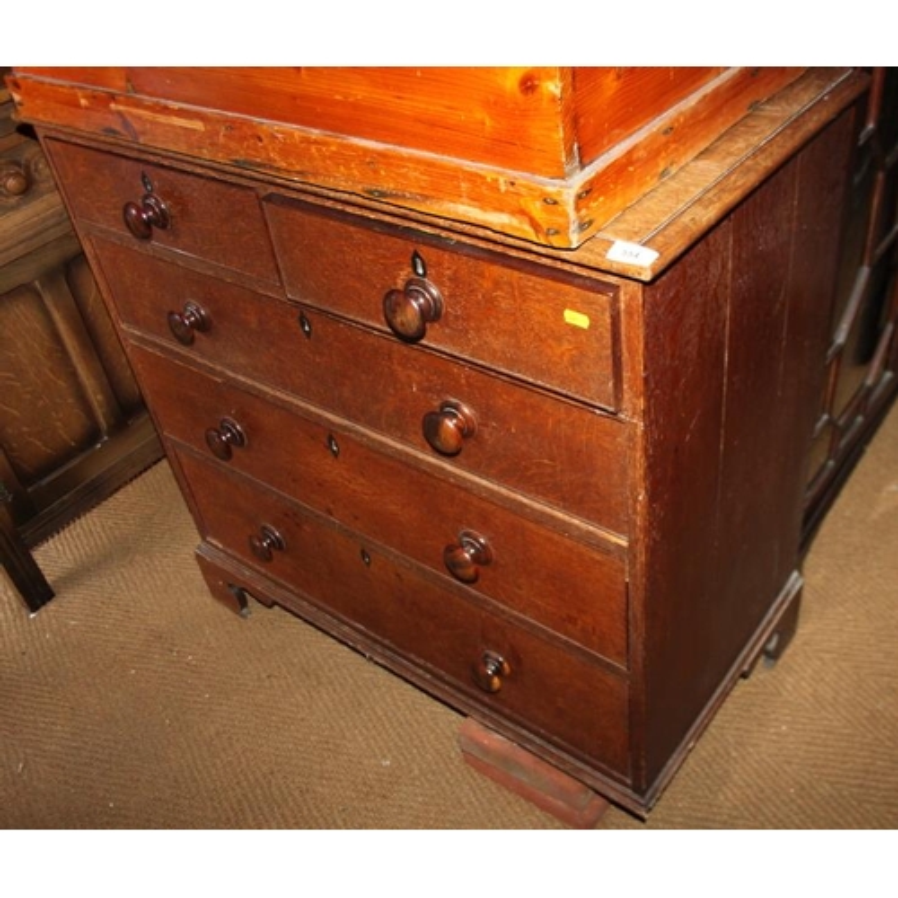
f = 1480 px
Q: Tell me: the surface at (203, 480) or the turned wooden knob at pixel (413, 309), which is nearer the camera?
A: turned wooden knob at pixel (413, 309)
Q: Range to the long drawer at pixel (388, 385)? I need it in meters.
A: 1.71
Q: Is the separation between the surface at (785, 103) and the camera under 0.7m? Return a boolean.
A: False
